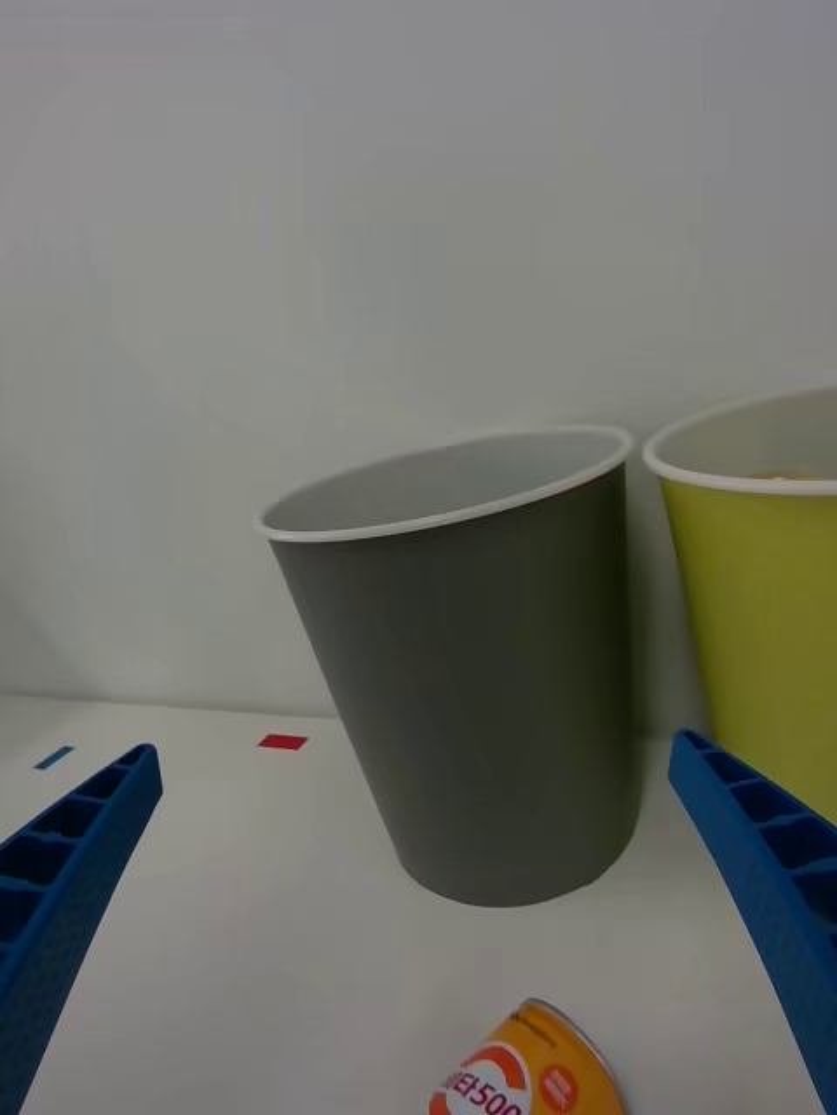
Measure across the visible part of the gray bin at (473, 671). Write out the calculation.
Real span ≈ 28.2 cm
Opposite edges: (438, 449), (529, 903)
Span in pixels = √((529 − 438)² + (903 − 449)²) = 463 px
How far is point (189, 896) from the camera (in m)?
0.44
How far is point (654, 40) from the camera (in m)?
0.34
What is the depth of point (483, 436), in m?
0.45
